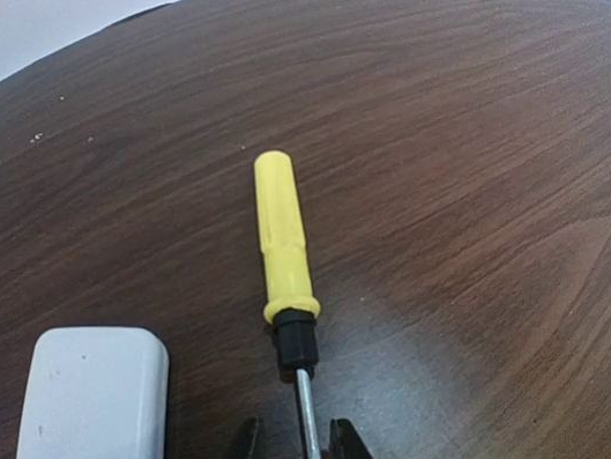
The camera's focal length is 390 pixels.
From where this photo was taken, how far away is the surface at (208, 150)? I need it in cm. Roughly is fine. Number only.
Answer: 20
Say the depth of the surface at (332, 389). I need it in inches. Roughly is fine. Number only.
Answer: 5
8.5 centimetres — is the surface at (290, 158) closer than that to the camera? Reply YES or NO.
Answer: NO
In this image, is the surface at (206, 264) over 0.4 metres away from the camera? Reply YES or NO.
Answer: NO
